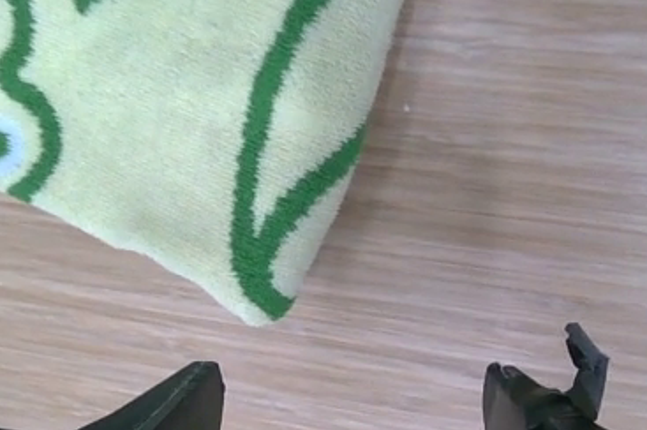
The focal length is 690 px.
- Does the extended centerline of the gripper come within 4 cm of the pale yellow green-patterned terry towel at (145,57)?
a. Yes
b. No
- b. No
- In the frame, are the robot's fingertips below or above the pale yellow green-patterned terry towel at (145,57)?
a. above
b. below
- b. below
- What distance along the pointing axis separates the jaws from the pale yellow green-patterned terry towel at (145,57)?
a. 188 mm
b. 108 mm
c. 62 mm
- b. 108 mm
